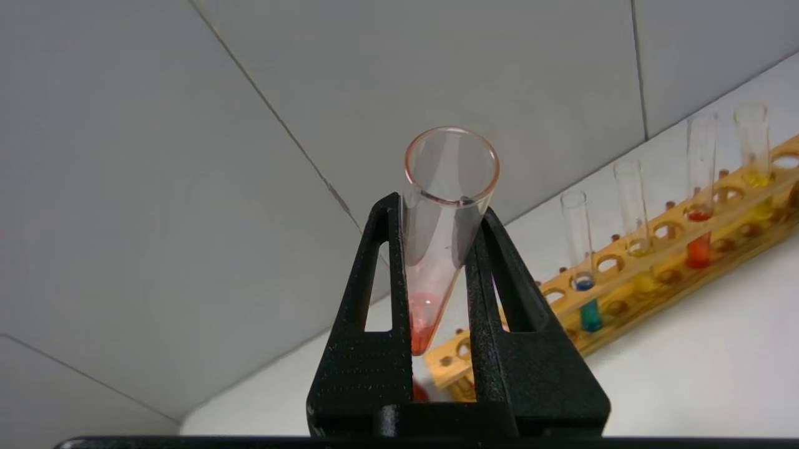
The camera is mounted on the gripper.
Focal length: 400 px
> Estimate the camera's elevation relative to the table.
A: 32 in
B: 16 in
B
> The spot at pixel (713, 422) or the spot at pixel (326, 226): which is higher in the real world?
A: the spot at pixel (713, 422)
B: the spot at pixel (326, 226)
B
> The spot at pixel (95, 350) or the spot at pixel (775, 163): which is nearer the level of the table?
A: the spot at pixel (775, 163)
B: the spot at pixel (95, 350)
A
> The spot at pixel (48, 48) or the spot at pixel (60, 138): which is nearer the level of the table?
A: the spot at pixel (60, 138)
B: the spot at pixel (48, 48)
A
